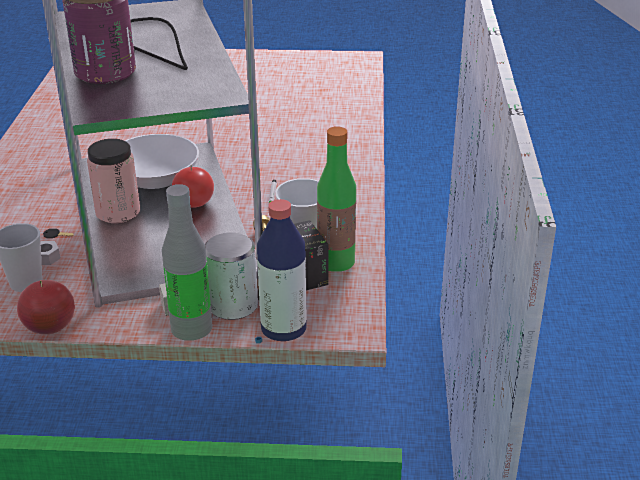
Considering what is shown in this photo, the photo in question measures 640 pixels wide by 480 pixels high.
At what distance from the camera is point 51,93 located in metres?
2.04

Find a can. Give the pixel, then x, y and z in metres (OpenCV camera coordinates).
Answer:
[232, 275], at (-0.124, 0.050, 1.336)

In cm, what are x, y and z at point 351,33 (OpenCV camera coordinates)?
(14.8, -96.9, 443.7)

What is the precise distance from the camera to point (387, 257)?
290.1cm

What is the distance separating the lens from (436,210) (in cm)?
312.7

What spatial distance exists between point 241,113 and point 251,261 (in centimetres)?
20.9

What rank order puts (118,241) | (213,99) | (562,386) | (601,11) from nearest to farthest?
1. (213,99)
2. (118,241)
3. (562,386)
4. (601,11)

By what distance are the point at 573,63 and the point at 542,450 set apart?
7.735ft

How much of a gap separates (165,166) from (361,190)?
1.186 ft

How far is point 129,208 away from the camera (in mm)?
1567

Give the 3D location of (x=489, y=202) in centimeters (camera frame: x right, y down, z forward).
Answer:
(29.9, -6.6, 166.7)

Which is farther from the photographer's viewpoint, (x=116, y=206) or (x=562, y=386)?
(x=562, y=386)

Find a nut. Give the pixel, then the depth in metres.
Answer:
(49, 252), 1.497 metres

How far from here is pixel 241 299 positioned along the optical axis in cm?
136.4

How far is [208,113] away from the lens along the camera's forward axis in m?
1.29

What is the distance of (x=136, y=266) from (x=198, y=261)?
22.7 centimetres

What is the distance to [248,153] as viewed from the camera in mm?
1809

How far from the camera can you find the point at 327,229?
1.45 metres

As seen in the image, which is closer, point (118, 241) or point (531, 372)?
point (531, 372)
